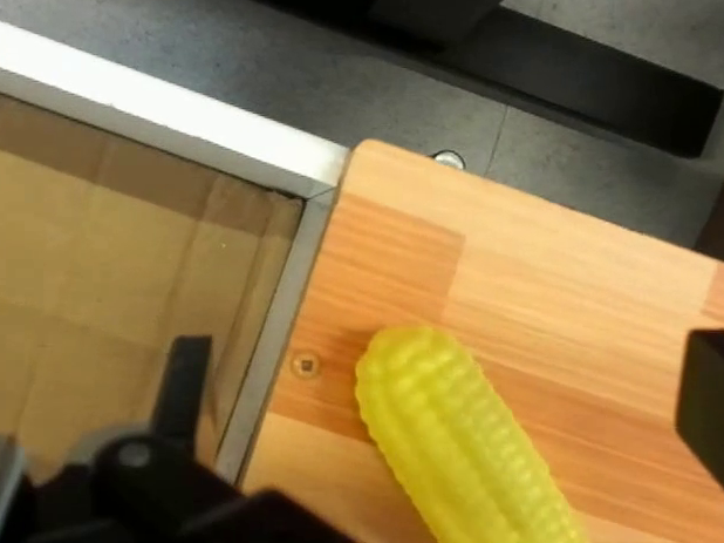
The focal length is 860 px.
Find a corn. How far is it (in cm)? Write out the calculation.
Pixel: (470, 469)
Endpoints: (405, 490), (514, 418)
Apparent size = √((514 − 405)² + (490 − 418)²) = 131 px
Physical size ≈ 3.2 cm
Distance from the camera = focal length × physical size ÷ apparent size = 860 × 3.2 ÷ 131 = 21.0 cm
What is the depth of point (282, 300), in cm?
29.7
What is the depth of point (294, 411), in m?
0.228
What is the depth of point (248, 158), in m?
0.261
